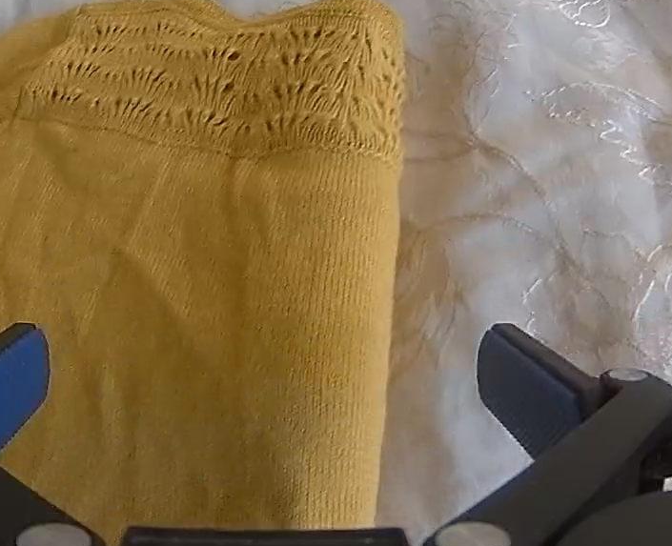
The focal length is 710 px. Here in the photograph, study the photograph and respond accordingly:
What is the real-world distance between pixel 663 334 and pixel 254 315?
0.373 feet

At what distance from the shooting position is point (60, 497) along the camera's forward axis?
7.00 inches

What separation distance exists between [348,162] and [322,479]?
0.288 ft

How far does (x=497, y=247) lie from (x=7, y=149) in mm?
170

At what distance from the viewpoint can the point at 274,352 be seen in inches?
6.98

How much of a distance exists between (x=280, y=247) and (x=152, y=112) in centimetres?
7.2

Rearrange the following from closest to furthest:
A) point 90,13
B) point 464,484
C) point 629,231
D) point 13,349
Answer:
point 13,349, point 464,484, point 629,231, point 90,13

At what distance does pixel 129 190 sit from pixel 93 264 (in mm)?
26

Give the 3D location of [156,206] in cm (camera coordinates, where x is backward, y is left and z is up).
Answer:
(-20.7, 5.3, 2.0)

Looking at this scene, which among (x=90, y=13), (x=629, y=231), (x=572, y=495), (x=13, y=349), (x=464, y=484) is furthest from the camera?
(x=90, y=13)

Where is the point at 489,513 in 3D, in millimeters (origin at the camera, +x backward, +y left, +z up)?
(-67, -15, -24)

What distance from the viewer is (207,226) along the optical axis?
0.654 ft

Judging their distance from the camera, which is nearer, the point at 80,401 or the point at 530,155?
the point at 80,401

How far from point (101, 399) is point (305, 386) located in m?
0.058

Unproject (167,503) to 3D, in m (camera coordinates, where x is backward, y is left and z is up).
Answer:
(-0.171, 0.041, -0.060)

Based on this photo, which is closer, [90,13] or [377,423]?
[377,423]

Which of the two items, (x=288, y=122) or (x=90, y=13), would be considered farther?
(x=90, y=13)

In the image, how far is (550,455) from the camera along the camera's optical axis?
77 millimetres

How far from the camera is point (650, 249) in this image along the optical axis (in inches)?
7.72

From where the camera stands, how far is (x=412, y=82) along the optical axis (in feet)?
0.768

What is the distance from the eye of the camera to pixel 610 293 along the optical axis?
0.632 feet

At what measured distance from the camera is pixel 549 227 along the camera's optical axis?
20.3cm

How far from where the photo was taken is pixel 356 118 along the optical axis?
0.205m
